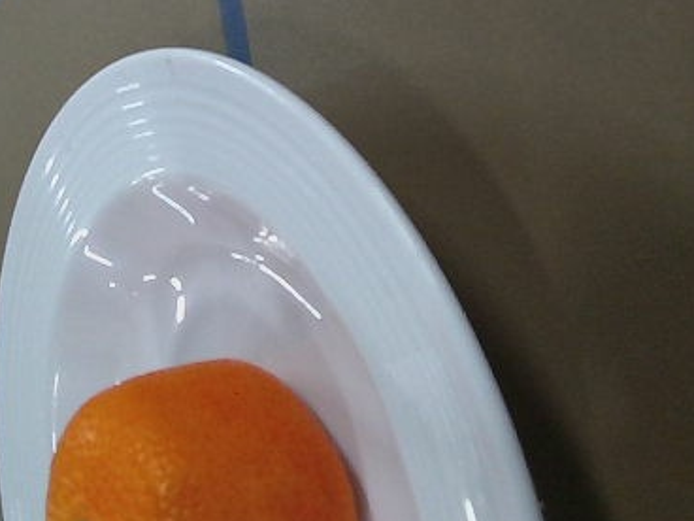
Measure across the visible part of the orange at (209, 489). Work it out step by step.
Real span ≈ 6.7 cm
Edges: (49, 489), (351, 489)
Span in the image = 351 − 49 = 302 px
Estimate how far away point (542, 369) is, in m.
0.16
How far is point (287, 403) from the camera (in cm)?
19.9
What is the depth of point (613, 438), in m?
0.15
